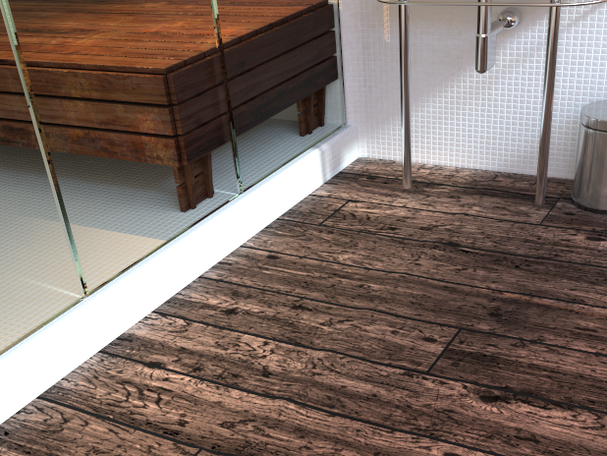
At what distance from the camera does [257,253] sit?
250 centimetres

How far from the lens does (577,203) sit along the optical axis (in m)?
2.62

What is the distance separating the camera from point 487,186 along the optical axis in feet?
9.27

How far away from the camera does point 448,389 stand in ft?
5.97

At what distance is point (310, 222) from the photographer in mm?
2670

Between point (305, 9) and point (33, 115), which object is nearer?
point (33, 115)

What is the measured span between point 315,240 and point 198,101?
0.53 metres

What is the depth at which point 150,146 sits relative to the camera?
7.12ft

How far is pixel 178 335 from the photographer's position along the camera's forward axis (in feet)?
6.91

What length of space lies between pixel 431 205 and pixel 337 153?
1.46ft

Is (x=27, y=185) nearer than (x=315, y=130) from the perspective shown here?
Yes

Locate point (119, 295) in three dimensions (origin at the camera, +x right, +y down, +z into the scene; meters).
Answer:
(-0.45, 0.16, 2.10)

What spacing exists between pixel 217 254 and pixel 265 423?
784 mm

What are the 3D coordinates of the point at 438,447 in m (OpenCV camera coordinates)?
(0.26, 0.42, 1.65)

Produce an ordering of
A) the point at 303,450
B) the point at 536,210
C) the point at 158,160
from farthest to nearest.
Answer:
the point at 536,210
the point at 158,160
the point at 303,450

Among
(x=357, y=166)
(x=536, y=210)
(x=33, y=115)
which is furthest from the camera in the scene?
(x=357, y=166)

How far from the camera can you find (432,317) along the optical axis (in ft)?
6.87

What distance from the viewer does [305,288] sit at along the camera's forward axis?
228 cm

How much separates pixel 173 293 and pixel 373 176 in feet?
3.17

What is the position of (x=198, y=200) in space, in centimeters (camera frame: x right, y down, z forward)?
(-28, -7, 238)

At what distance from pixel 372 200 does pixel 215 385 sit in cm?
107

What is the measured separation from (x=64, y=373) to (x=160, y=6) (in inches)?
35.5
